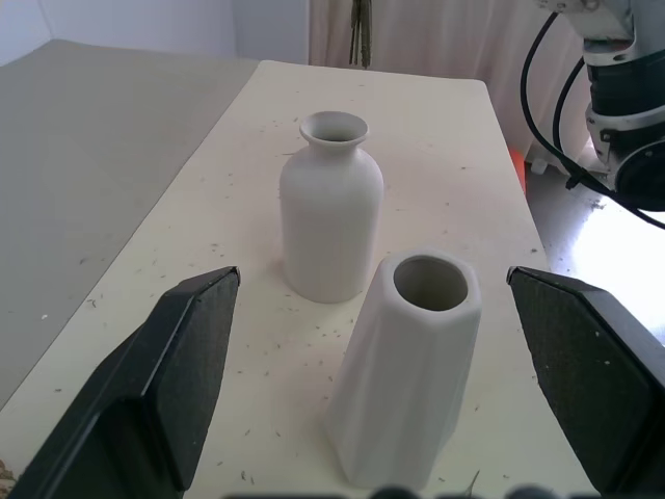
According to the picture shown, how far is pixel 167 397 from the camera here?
0.063 metres

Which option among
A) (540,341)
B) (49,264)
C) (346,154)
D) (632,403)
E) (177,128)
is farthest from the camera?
(177,128)

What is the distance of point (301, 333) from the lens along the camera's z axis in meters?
0.302

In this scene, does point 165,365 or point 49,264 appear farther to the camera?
point 49,264

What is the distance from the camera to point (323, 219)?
0.270 metres

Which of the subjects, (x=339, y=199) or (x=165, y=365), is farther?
(x=339, y=199)

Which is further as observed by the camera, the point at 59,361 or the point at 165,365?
the point at 59,361

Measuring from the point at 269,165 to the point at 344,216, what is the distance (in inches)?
8.85

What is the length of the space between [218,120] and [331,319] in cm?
35.7

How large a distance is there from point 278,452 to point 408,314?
14.0 cm

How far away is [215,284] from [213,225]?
0.314 metres

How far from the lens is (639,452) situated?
2.43 inches

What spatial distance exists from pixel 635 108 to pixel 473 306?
251 mm

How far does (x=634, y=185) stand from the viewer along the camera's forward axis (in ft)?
1.046

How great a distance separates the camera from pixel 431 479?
23.7 centimetres

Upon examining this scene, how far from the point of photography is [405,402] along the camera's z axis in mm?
175

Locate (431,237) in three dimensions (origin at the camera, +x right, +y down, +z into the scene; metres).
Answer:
(0.095, -0.014, 0.392)

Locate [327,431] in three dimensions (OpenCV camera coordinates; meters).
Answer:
(-0.002, 0.106, 0.241)

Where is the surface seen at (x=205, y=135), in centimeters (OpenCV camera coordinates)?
(-15.8, -14.6, 51.1)

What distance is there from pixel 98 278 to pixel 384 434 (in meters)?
0.268

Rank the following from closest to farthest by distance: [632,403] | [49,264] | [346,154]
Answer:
[632,403] < [346,154] < [49,264]

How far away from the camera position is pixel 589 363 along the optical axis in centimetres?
7.2

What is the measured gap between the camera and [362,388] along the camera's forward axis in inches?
7.26
